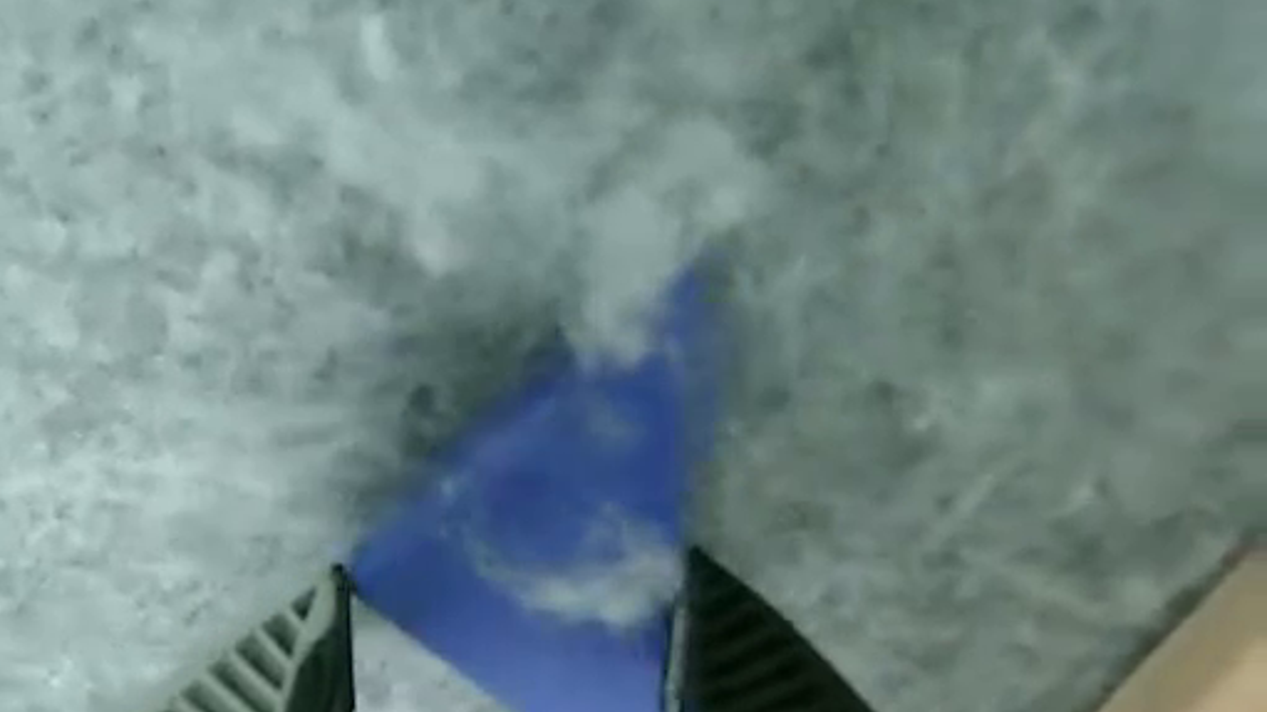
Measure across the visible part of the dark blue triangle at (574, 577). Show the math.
True size ≈ 4.0 cm
Edge pixels: (490, 693), (714, 387)
Apparent size = √((714 − 490)² + (693 − 387)²) = 379 px
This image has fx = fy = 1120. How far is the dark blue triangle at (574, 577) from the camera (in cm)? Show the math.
Depth = focal length × true size ÷ apparent size = 1120 × 4.0 ÷ 379 = 11.8 cm
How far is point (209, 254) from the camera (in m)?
0.102
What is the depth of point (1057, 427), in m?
0.109
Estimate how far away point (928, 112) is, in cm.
9.5
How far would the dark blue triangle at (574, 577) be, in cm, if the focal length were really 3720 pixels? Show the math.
Depth = focal length × true size ÷ apparent size = 3720 × 4.0 ÷ 379 = 39.3 cm
